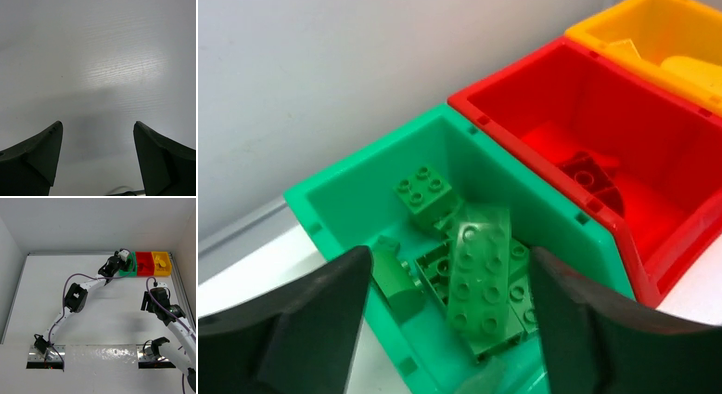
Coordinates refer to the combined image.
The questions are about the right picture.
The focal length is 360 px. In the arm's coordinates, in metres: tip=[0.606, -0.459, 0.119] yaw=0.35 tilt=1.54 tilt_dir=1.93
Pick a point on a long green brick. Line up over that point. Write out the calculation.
Long green brick: pixel (478, 274)
Where the gripper would land: (457, 311)
Gap right in the picture ≈ 0.012 m
Gap up in the picture ≈ 0.019 m
Picture right, in the arm's axes = (cos(yaw), sin(yaw)) = (cos(0.35), sin(0.35)) = (0.939, 0.343)
Picture up, in the arm's axes = (-sin(yaw), cos(yaw)) = (-0.343, 0.939)
Move = gap right · picture right + gap up · picture up = 0.012 · (0.939, 0.343) + 0.019 · (-0.343, 0.939) = (0.005, 0.022) m
Target = tip + move = (0.606, -0.459) + (0.005, 0.022) = (0.611, -0.437) m
Length of the move = √(0.005² + 0.022²) = 0.023 m
Already lined up (within 0.02 m)? 0.023 ≥ 0.02, so no
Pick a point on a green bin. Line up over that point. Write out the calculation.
Green bin: pixel (362, 176)
Where the gripper would land: (457, 311)
Gap right in the picture ≈ -0.059 m
Gap up in the picture ≈ 0.078 m
Picture right, in the arm's axes = (cos(yaw), sin(yaw)) = (cos(0.35), sin(0.35)) = (0.939, 0.343)
Picture up, in the arm's axes = (-sin(yaw), cos(yaw)) = (-0.343, 0.939)
Move = gap right · picture right + gap up · picture up = -0.059 · (0.939, 0.343) + 0.078 · (-0.343, 0.939) = (-0.082, 0.053) m
Target = tip + move = (0.606, -0.459) + (-0.082, 0.053) = (0.524, -0.406) m
Length of the move = √((-0.082)² + 0.053²) = 0.098 m
Already lined up (within 0.02 m)? 0.098 ≥ 0.02, so no
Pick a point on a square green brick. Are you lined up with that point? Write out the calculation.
Square green brick: pixel (424, 190)
Where the gripper would land: (457, 311)
Gap right in the picture ≈ -0.022 m
Gap up in the picture ≈ 0.085 m
Picture right, in the arm's axes = (cos(yaw), sin(yaw)) = (cos(0.35), sin(0.35)) = (0.939, 0.343)
Picture up, in the arm's axes = (-sin(yaw), cos(yaw)) = (-0.343, 0.939)
Move = gap right · picture right + gap up · picture up = -0.022 · (0.939, 0.343) + 0.085 · (-0.343, 0.939) = (-0.050, 0.072) m
Target = tip + move = (0.606, -0.459) + (-0.050, 0.072) = (0.556, -0.387) m
Length of the move = √((-0.050)² + 0.072²) = 0.088 m
Lined up (within 0.02 m)? 0.088 ≥ 0.02, so no
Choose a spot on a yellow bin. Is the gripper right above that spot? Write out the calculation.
Yellow bin: pixel (645, 23)
Where the gripper would land: (457, 311)
Gap right in the picture ≈ 0.174 m
Gap up in the picture ≈ 0.264 m
Picture right, in the arm's axes = (cos(yaw), sin(yaw)) = (cos(0.35), sin(0.35)) = (0.939, 0.343)
Picture up, in the arm's axes = (-sin(yaw), cos(yaw)) = (-0.343, 0.939)
Move = gap right · picture right + gap up · picture up = 0.174 · (0.939, 0.343) + 0.264 · (-0.343, 0.939) = (0.073, 0.308) m
Target = tip + move = (0.606, -0.459) + (0.073, 0.308) = (0.679, -0.151) m
Length of the move = √(0.073² + 0.308²) = 0.317 m
Lined up (within 0.02 m)? 0.317 ≥ 0.02, so no
